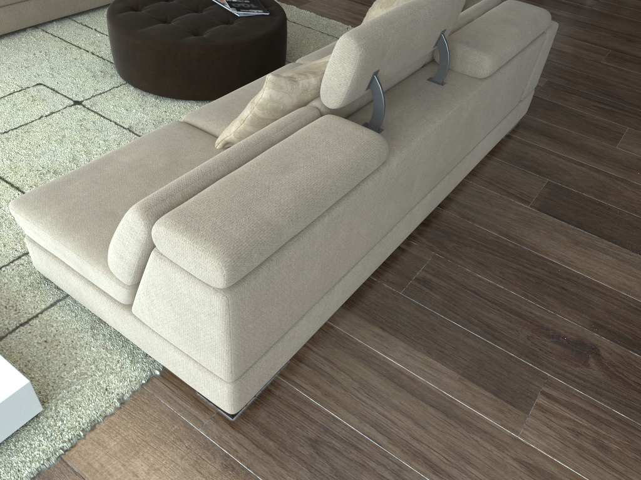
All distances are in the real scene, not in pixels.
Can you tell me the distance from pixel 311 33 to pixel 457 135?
2.13 meters

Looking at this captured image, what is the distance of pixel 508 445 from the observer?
173 cm

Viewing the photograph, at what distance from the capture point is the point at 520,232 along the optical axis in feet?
8.29

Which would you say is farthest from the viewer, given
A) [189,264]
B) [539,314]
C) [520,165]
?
[520,165]

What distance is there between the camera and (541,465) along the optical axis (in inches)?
66.6

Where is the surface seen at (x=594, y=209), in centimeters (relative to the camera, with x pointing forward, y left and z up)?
(270, -134, 15)

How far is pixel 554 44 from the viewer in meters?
4.28

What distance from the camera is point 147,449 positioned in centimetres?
163

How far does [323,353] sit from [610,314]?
116 centimetres

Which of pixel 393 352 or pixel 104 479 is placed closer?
pixel 104 479

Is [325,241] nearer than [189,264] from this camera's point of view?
No

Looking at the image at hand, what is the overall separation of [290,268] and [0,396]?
0.87 meters

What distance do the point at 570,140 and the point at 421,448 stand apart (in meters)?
2.22

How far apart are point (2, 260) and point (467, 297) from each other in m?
1.80

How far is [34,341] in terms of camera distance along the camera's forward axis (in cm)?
186

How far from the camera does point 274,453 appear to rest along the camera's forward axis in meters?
1.65

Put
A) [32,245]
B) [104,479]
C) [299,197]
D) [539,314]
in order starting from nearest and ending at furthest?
[299,197] < [104,479] < [32,245] < [539,314]

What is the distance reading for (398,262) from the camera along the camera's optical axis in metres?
2.32

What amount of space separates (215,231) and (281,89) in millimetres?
672

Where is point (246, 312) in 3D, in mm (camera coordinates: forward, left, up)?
(1425, 189, -186)

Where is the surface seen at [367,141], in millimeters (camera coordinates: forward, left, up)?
(1690, -144, 300)

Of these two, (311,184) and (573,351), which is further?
(573,351)

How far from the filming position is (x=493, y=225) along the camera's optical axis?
2548 millimetres
